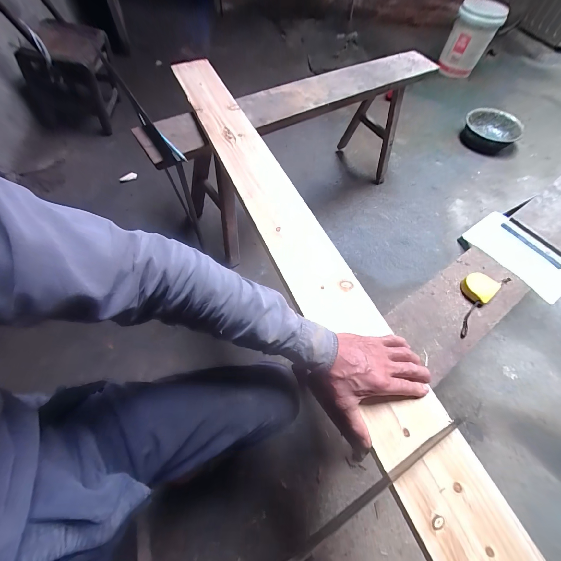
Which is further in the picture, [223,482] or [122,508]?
[223,482]

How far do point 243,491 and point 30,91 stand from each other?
1.78m

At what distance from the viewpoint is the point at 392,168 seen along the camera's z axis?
1.43m

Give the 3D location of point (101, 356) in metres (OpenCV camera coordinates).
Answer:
(-0.595, 0.252, 0.856)

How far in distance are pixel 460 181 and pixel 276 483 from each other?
1662 mm

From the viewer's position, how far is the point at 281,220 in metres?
0.53

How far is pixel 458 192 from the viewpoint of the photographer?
1388 mm

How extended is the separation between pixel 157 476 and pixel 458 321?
22.09 inches

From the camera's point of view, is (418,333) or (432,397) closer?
(432,397)

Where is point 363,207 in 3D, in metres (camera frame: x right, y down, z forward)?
(0.410, -0.360, 1.272)

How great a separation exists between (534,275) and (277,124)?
0.75 m

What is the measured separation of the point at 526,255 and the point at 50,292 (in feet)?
2.67

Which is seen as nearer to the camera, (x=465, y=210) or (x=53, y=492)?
(x=53, y=492)

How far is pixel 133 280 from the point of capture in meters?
0.25

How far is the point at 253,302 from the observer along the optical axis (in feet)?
1.07

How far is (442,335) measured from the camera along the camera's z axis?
1.504 ft

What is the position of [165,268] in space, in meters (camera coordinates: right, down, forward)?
(-0.122, -0.013, 0.273)

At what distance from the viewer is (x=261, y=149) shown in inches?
24.76

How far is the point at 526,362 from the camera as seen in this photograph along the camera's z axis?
0.92m

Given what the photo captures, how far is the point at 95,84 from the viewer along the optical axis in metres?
1.19

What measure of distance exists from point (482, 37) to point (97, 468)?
308.9 cm

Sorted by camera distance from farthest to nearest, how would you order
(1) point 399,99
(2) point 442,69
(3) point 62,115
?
1. (2) point 442,69
2. (3) point 62,115
3. (1) point 399,99

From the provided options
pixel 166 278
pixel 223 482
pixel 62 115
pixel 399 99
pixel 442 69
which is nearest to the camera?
pixel 166 278
